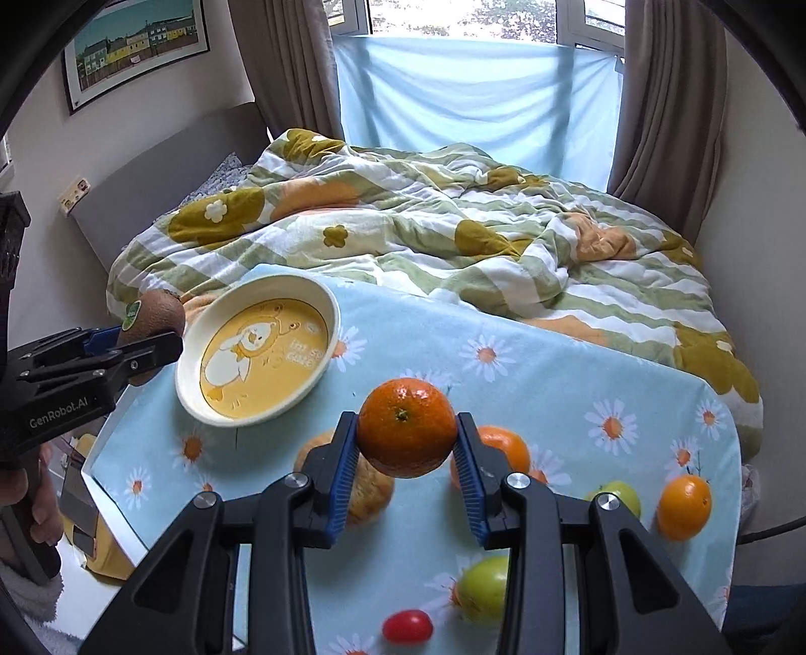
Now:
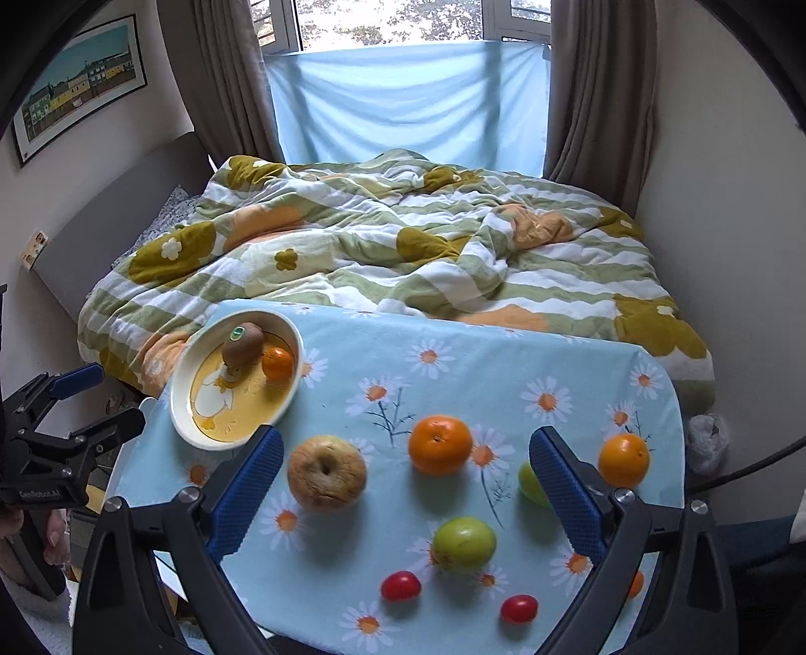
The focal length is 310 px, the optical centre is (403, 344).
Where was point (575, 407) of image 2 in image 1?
[640, 438]
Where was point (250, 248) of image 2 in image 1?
[298, 219]
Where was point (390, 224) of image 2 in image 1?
[450, 214]
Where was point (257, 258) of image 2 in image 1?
[304, 230]
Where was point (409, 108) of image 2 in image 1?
[477, 104]
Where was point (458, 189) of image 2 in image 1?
[522, 190]
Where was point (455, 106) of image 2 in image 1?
[523, 108]
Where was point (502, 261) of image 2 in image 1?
[564, 269]
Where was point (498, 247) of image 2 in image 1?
[561, 254]
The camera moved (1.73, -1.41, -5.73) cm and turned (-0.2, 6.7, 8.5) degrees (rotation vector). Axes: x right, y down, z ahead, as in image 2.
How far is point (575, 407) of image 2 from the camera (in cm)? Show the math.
Match in image 1: (640, 438)
Lens distortion: too large to triangulate
Depth ≈ 30.5 cm
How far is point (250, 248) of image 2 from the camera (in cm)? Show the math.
Match in image 1: (298, 219)
Lens distortion: too large to triangulate
Depth ≈ 77.3 cm
